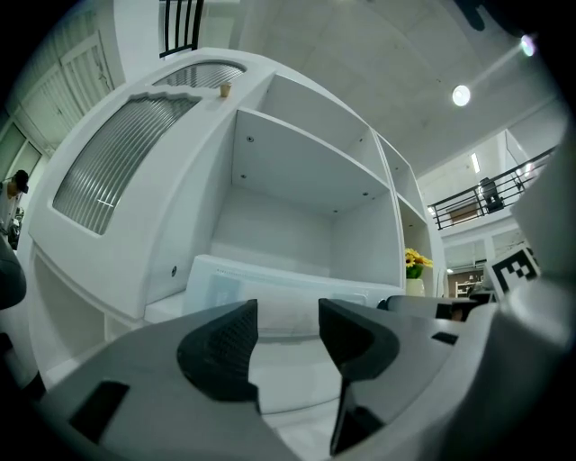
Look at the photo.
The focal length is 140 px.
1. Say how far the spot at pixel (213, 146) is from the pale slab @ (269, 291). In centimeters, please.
Around 21.0 cm, point to point.
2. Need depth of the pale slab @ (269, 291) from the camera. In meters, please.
0.129 m or so.
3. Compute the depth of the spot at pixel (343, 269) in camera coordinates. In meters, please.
It's about 0.399 m away.
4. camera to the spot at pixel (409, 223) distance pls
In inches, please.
The depth is 16.6 in.
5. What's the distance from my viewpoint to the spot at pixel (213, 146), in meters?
0.167 m from the camera.
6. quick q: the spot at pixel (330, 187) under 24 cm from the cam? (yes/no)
No.
